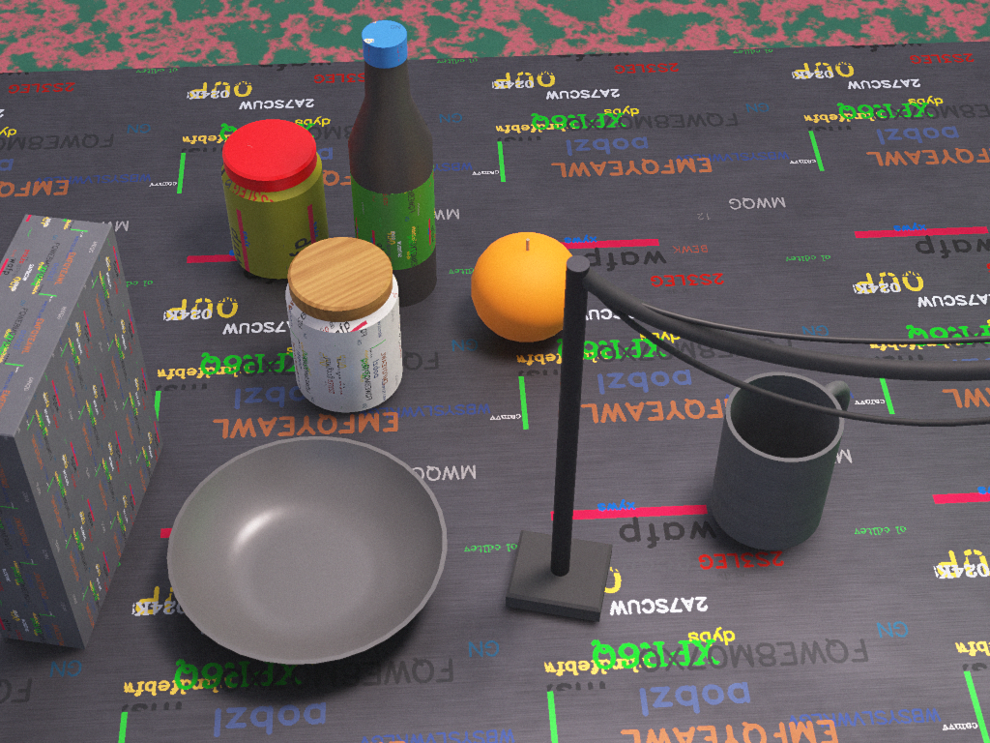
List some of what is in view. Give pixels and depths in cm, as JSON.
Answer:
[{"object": "box", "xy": [68, 428], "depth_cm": 96.1}]

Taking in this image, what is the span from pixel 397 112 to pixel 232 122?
310mm

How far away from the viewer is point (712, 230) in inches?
51.21

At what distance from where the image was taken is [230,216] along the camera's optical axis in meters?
1.23

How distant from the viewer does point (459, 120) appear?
1.39 metres

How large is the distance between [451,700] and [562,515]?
135 millimetres

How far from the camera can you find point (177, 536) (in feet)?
3.47

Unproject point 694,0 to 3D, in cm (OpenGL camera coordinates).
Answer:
(31.1, 57.7, -254.4)

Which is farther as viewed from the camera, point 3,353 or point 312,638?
point 312,638

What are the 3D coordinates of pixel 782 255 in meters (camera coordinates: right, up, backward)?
(0.226, 0.091, -1.282)

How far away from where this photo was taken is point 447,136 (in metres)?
1.38

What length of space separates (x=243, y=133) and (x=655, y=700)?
518 millimetres

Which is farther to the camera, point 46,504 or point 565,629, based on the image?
point 565,629

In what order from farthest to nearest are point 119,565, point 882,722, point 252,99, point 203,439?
1. point 252,99
2. point 203,439
3. point 119,565
4. point 882,722

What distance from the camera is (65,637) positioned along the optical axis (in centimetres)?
103.1

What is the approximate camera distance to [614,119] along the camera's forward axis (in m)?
1.39

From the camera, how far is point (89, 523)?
1.02 meters

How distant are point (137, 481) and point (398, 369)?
200 mm
